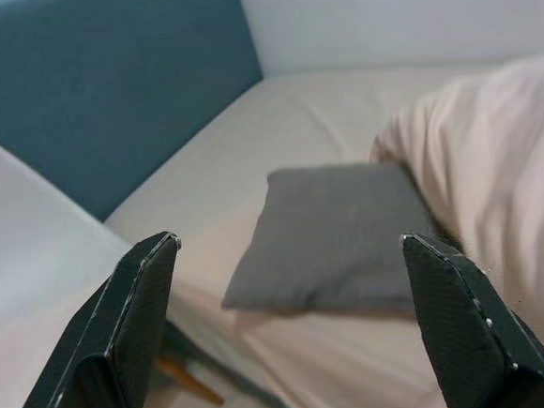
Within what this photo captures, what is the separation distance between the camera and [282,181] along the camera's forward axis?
0.672 m

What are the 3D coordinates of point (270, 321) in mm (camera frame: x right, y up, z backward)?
(-2, -173, -570)

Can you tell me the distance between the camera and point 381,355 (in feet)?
1.567

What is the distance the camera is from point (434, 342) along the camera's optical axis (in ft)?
0.310

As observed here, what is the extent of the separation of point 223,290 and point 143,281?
566 millimetres

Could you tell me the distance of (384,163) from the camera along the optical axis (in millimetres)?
590

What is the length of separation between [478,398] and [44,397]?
0.077 meters

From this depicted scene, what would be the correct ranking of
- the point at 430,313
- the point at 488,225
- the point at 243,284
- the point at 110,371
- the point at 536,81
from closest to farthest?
the point at 110,371 → the point at 430,313 → the point at 488,225 → the point at 536,81 → the point at 243,284

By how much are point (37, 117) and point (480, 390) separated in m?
0.955

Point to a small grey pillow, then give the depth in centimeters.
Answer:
[339, 234], 51.0 centimeters

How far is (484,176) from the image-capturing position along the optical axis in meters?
0.351

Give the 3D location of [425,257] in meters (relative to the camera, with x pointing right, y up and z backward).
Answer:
(0.039, -0.014, -0.099)

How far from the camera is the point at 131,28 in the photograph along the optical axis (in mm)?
933

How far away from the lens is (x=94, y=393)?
0.222 ft

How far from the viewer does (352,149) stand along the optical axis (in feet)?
2.692

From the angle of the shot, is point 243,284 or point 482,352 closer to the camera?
point 482,352

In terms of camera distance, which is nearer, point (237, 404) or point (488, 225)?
point (488, 225)
